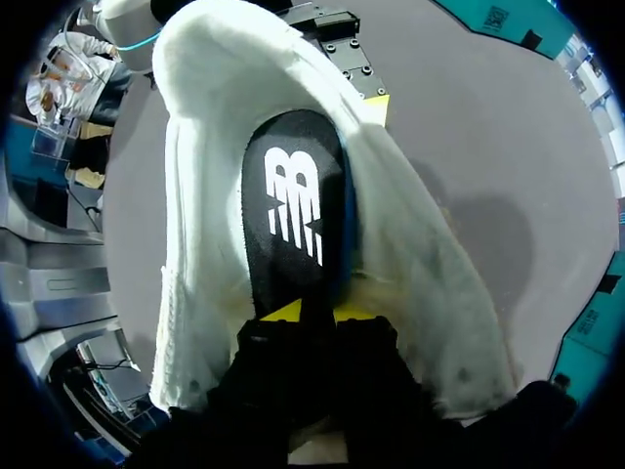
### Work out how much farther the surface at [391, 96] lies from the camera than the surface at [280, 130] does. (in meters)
0.028 m

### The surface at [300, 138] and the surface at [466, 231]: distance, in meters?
0.125 m

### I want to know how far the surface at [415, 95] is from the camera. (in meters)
0.129 m

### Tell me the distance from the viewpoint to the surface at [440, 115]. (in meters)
0.125 m

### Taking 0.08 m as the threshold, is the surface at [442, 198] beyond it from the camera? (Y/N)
Y

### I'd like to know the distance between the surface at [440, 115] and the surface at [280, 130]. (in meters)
0.123 m

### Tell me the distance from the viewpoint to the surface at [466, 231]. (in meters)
0.117 m

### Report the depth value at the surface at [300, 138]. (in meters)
0.104 m

